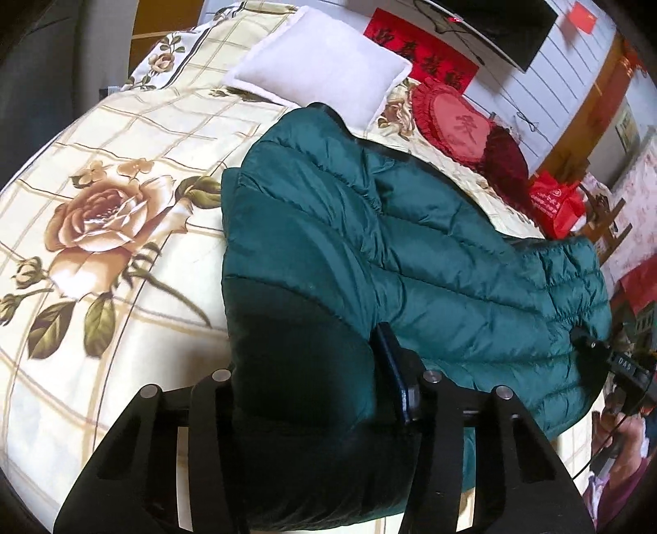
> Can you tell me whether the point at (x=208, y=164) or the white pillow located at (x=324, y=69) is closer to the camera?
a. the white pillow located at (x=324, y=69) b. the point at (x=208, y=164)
b. the point at (x=208, y=164)
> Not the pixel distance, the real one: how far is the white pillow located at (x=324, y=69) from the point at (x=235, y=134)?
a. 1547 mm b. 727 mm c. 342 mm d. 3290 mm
c. 342 mm
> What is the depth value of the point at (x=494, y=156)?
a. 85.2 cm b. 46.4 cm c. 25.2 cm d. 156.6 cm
a. 85.2 cm
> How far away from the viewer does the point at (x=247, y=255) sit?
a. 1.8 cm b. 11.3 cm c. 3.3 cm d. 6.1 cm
b. 11.3 cm
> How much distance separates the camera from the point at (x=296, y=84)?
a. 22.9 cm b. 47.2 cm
b. 47.2 cm
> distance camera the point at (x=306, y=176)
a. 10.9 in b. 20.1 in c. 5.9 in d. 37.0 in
c. 5.9 in
